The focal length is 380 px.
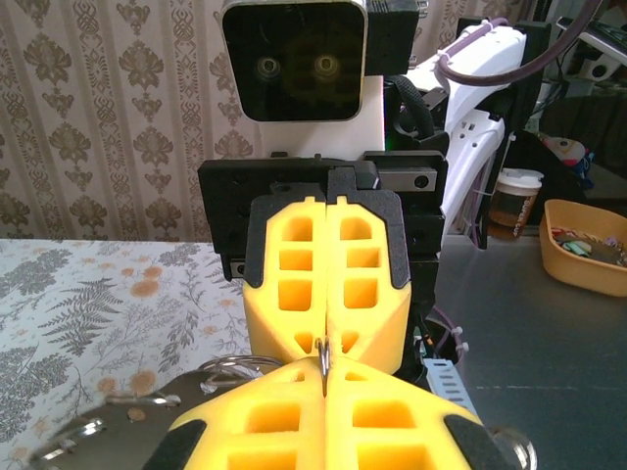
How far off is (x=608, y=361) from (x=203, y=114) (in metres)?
0.723

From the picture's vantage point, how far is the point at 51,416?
15.88 inches

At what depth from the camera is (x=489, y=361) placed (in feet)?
1.677

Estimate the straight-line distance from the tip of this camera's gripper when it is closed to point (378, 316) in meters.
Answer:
0.023

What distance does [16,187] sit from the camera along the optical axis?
69.7cm

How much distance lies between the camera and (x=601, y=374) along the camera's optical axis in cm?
50.4

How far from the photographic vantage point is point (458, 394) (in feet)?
1.528

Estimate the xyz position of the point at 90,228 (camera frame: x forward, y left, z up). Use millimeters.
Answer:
(752, 449, 14)

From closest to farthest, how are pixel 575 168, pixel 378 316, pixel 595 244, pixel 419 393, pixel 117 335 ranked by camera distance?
pixel 419 393 → pixel 378 316 → pixel 117 335 → pixel 595 244 → pixel 575 168

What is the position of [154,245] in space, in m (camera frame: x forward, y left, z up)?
(0.691, 0.295, -0.018)

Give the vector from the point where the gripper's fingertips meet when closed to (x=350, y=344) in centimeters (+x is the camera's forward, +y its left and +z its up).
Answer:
(1.1, -0.7, 0.5)

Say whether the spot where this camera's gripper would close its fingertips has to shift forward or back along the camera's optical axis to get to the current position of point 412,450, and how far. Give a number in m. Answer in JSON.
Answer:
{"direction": "back", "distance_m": 0.035}

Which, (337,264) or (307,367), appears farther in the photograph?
(337,264)

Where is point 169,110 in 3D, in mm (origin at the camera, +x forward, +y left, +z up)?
(644, 249, 213)

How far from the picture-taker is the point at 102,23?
22.54 inches

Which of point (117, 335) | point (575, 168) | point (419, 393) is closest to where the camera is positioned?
point (419, 393)

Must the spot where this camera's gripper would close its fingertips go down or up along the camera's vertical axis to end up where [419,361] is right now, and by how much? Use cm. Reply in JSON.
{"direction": "down", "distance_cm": 12.7}

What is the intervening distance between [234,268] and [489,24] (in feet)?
1.239

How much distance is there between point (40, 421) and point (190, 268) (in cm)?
29.0

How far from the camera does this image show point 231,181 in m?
0.150

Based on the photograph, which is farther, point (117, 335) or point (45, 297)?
point (45, 297)

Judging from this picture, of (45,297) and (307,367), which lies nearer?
(307,367)

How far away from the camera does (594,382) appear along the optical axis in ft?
1.614

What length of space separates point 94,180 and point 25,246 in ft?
0.524

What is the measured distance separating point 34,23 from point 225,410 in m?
0.733

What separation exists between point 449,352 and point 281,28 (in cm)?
50.4

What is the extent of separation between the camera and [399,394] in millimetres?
71
